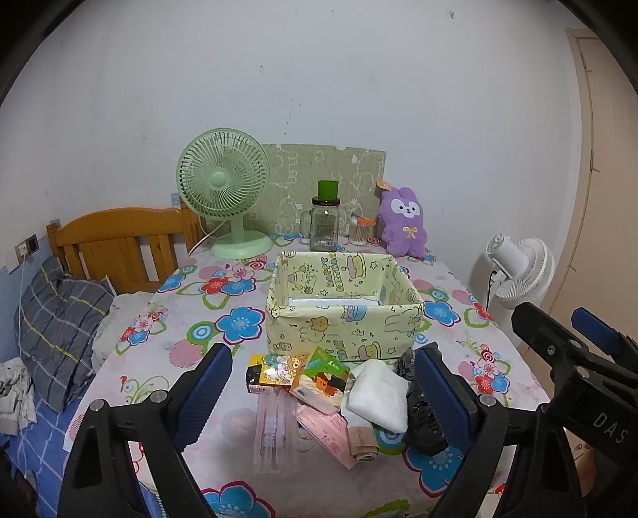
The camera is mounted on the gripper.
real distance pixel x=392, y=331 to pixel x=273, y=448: 0.198 metres.
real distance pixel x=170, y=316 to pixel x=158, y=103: 0.692 metres.
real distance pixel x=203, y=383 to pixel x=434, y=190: 0.831 metres.
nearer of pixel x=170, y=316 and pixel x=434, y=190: Pixel x=170, y=316.
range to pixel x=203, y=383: 0.079 metres.
